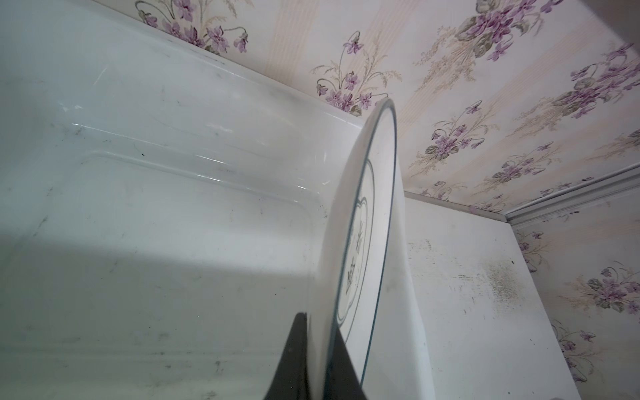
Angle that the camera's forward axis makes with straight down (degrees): 36
